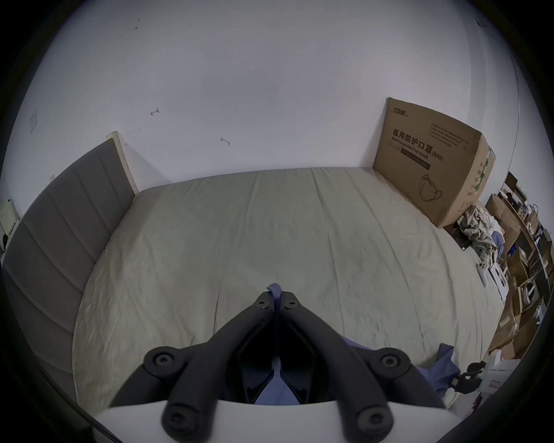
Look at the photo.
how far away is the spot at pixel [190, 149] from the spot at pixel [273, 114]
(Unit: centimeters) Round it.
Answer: 44 centimeters.
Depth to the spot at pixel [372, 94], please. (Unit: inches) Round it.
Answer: 24 inches.
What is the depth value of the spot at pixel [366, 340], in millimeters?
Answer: 255 millimeters.
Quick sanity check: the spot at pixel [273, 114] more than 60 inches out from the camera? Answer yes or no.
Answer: No.
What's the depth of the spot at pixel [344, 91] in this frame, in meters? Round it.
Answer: 0.61 meters.
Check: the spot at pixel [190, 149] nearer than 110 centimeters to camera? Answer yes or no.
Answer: Yes.
